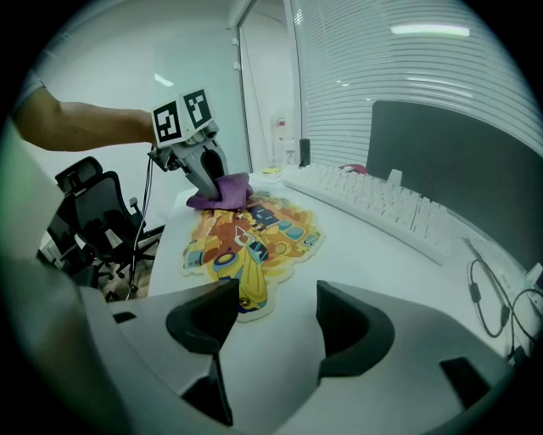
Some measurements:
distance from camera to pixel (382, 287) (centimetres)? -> about 9.5 cm
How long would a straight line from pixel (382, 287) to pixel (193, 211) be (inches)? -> about 13.2 in
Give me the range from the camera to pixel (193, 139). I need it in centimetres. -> about 16.5 cm
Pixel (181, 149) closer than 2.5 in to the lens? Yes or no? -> no
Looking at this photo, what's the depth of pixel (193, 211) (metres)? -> about 0.254 m
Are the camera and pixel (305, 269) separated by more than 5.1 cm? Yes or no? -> yes
